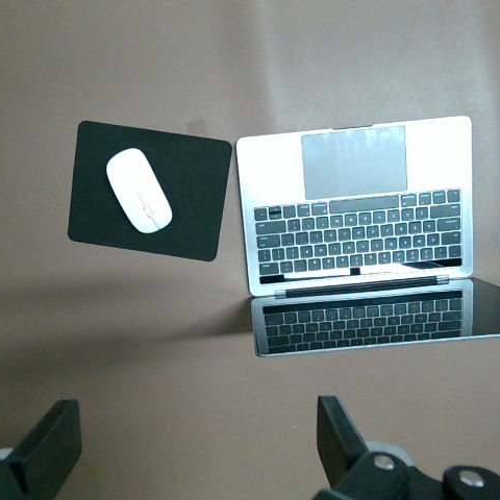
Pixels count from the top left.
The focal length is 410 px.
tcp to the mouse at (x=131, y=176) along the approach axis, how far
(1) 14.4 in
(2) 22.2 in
(1) 14.4 in
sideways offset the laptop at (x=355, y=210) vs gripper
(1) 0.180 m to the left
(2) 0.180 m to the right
(2) 0.180 m to the right
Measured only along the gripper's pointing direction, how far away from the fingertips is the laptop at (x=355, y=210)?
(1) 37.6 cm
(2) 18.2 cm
(1) 37.6 cm
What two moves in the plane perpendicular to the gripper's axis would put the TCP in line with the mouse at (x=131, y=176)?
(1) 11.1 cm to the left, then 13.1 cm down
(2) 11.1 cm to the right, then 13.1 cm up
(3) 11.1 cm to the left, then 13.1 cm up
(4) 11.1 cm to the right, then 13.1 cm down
(3) 11.1 cm to the left, then 13.1 cm up
